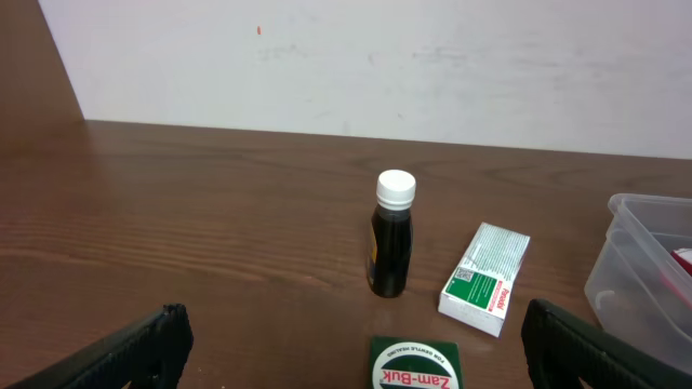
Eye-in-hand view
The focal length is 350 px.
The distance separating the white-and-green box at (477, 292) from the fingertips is 22.4cm.
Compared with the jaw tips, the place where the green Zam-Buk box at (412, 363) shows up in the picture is lower.
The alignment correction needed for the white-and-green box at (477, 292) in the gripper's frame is 10.6cm to the right and 12.5cm down.
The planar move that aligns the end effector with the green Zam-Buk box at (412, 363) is 4.4cm to the right and 13.3cm down.
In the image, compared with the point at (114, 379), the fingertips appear higher.
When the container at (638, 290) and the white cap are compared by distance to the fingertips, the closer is the white cap.
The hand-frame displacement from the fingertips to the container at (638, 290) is 21.1cm to the right, 10.0cm down and 12.6cm forward.
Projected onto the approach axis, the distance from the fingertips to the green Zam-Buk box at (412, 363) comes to 9.1cm.
